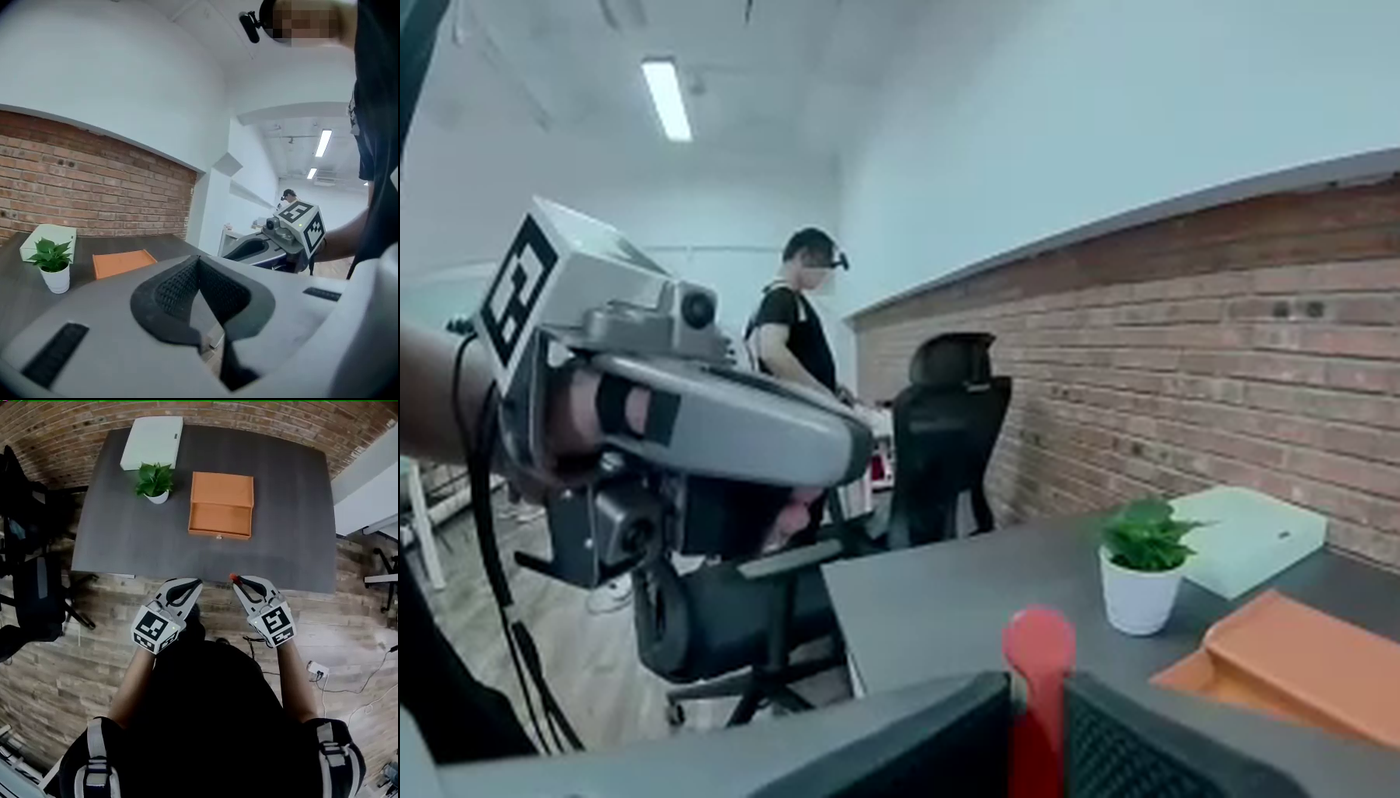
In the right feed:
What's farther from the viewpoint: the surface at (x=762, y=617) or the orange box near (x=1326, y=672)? surface at (x=762, y=617)
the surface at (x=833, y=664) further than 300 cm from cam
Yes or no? No.
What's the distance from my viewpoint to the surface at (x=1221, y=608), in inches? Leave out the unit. 19.7
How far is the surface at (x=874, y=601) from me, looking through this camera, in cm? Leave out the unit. 65.1
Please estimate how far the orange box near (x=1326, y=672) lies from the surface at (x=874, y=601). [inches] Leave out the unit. 22.6
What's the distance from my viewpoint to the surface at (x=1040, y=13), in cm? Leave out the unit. 127.3
